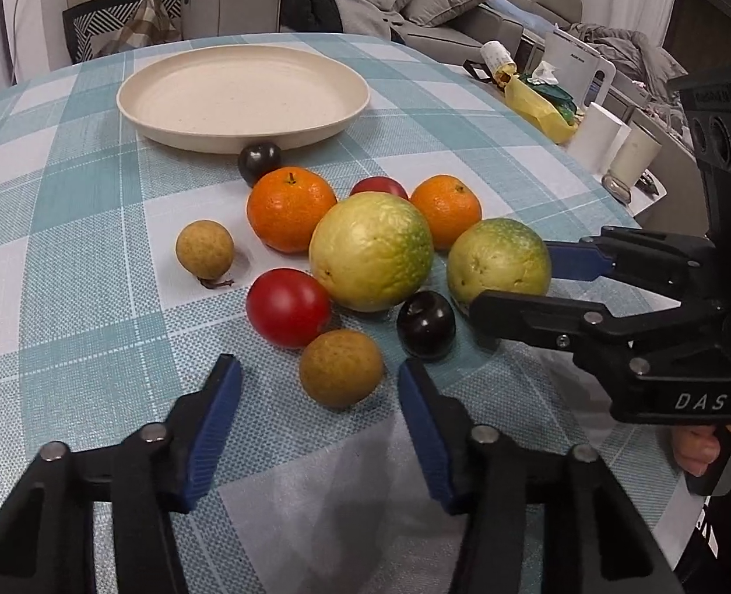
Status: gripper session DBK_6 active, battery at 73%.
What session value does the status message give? The session value is DBK_6.
Estimate how far from the lens the spot at pixel <308, 11> is. Answer in cm. Digits only. 90
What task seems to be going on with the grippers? Picking up small fruits
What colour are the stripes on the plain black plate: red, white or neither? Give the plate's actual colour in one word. Cream
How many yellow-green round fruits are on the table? Two fruits
